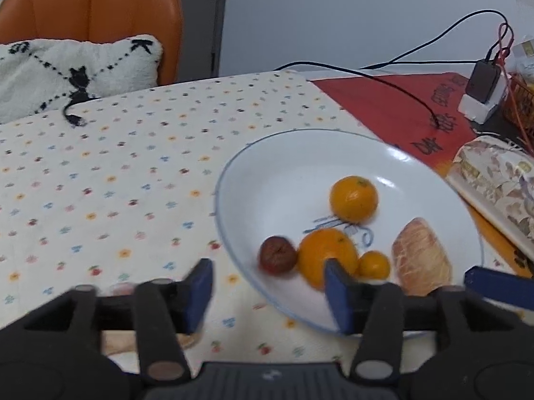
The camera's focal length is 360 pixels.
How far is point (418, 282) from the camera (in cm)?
22.5
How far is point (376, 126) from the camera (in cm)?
43.7
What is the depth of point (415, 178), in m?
0.307
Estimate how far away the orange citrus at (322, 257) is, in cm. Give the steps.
True size ≈ 3.9 cm
Edge pixels: (298, 270), (352, 243)
Size in the image = √((352 - 298)² + (270 - 243)²) = 60 px
Depth = focal length × true size / size in the image = 360 × 3.9 / 60 = 23.4 cm
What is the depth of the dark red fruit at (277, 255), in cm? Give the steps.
True size ≈ 2.5 cm
Edge pixels: (277, 236), (277, 275)
Size in the image = 275 - 236 = 39 px
Depth = focal length × true size / size in the image = 360 × 2.5 / 39 = 23.1 cm
